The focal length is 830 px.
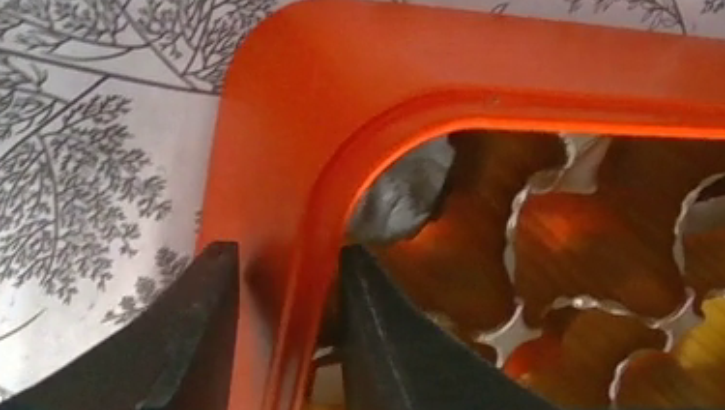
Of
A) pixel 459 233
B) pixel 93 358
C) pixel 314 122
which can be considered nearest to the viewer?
pixel 93 358

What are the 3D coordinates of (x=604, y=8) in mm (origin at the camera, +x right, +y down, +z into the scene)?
(56, -46, 195)

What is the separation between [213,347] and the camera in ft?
0.337

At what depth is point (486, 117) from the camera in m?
0.122

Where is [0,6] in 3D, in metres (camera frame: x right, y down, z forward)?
(-0.065, -0.035, 0.142)

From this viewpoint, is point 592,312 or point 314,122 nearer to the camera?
point 314,122

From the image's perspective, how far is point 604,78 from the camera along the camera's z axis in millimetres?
148

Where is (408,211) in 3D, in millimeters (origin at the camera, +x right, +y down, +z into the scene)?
(10, 1, 182)

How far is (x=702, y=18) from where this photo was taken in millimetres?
208

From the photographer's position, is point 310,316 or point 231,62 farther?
point 231,62

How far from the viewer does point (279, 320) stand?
0.130 meters

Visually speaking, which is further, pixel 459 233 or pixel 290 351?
pixel 459 233

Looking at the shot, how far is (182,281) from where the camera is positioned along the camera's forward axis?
117 mm

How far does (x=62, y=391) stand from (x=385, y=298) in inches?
1.82

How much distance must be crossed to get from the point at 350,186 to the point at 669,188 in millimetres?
95

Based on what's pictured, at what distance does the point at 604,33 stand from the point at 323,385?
9.9 centimetres

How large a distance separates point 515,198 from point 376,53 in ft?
0.173

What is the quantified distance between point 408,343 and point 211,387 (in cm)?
2.5

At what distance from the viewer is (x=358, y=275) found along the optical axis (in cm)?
12.1

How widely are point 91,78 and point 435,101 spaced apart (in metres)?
0.071

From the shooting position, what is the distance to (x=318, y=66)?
13.9 centimetres

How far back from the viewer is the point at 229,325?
0.120 meters

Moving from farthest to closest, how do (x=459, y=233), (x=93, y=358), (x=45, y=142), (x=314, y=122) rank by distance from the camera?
(x=459, y=233), (x=45, y=142), (x=314, y=122), (x=93, y=358)
